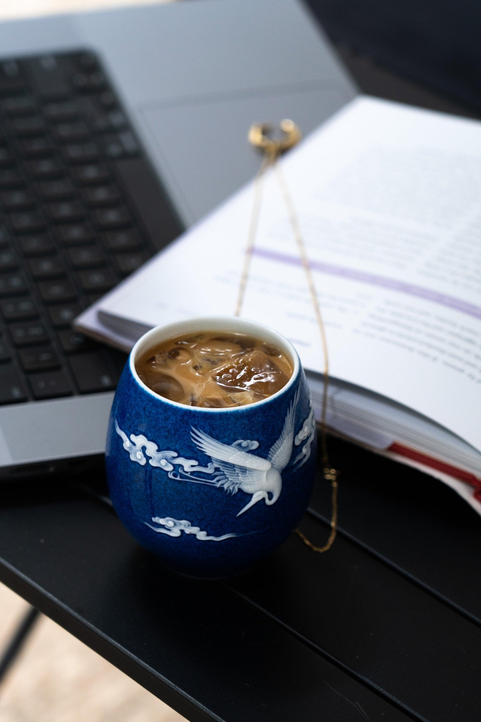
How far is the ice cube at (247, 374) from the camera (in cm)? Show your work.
Edges: (211, 375), (290, 375)
Physical span ≈ 3.1 cm
Span in pixels = 290 - 211 = 79 px
Focal length ≈ 1830 px
Depth = focal length × physical span / span in pixels = 1830 × 3.1 / 79 = 71.8 cm
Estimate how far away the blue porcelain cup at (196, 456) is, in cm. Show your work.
Edges: (210, 316), (210, 578)
Physical span ≈ 10.1 cm
Span in pixels = 578 - 316 = 262 px
Depth = focal length × physical span / span in pixels = 1830 × 10.1 / 262 = 70.5 cm
